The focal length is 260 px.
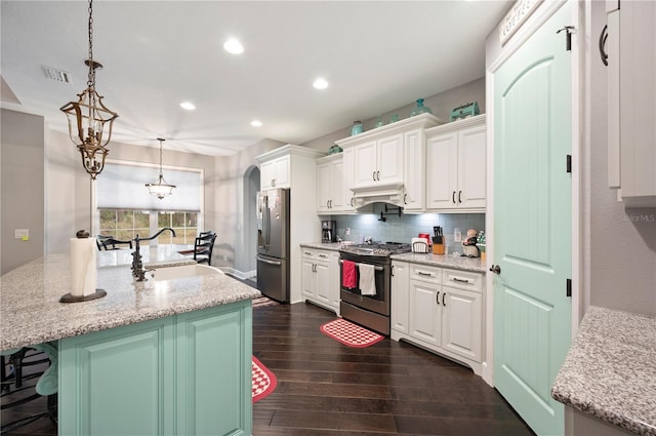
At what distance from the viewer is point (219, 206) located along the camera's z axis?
629 centimetres

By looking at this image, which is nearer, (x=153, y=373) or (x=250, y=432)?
(x=153, y=373)

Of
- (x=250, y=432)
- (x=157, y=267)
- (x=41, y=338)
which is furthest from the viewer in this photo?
(x=157, y=267)

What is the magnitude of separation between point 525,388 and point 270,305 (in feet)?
10.6

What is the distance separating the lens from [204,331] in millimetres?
1333

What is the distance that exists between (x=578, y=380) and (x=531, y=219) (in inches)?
49.8

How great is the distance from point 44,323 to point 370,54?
2.79m

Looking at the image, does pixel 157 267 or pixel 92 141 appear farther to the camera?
pixel 157 267

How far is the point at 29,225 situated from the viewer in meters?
3.65

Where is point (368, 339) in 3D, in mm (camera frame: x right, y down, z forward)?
(445, 1329, 2900)

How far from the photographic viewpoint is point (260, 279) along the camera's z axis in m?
4.61

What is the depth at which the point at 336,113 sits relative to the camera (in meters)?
3.76

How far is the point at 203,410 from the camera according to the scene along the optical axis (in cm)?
133

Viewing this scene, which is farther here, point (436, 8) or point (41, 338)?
point (436, 8)

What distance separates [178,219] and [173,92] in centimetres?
355

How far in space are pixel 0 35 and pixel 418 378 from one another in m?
4.44

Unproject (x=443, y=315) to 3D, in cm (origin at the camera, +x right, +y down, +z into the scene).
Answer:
(108, 91, 247)

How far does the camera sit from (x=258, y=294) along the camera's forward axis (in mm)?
1494

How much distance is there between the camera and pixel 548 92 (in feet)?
4.91

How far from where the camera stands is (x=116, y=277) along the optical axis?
180 cm

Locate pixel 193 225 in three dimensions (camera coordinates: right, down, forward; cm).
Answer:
(-316, 17, 619)

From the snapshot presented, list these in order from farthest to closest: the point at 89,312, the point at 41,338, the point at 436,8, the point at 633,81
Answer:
the point at 436,8, the point at 89,312, the point at 41,338, the point at 633,81

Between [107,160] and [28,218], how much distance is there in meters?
1.77
